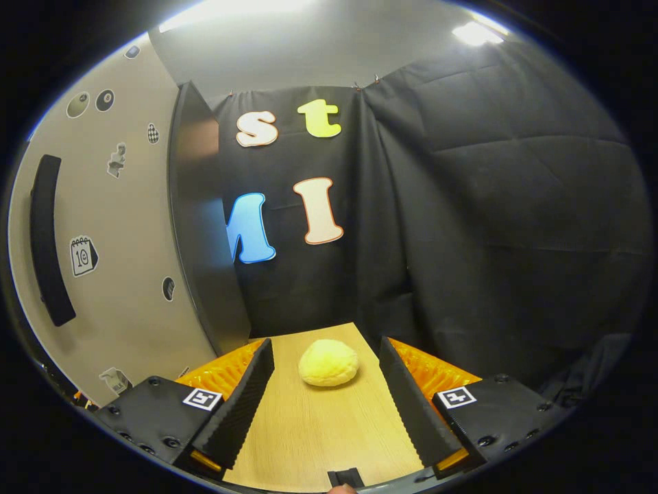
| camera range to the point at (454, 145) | 589 millimeters. |
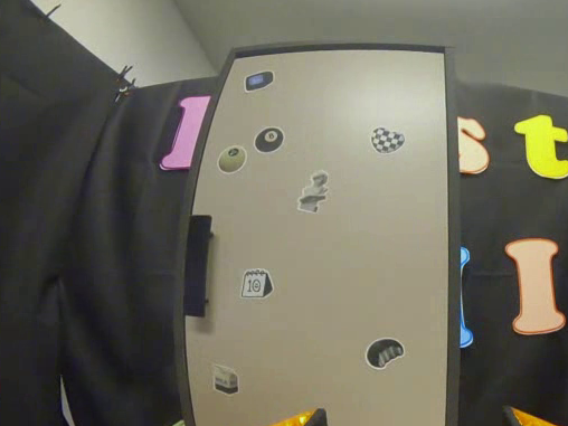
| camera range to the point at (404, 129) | 463 millimeters. |
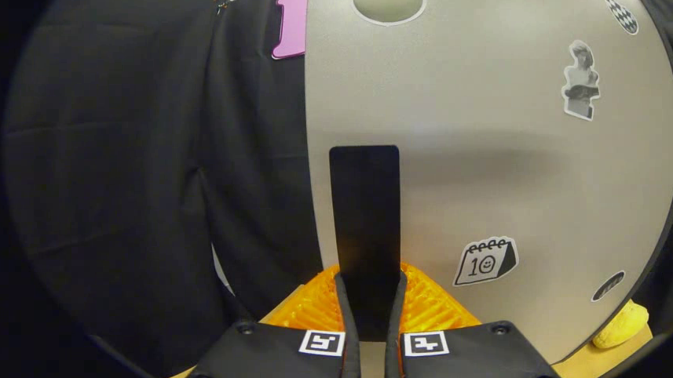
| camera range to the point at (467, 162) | 119 millimeters. |
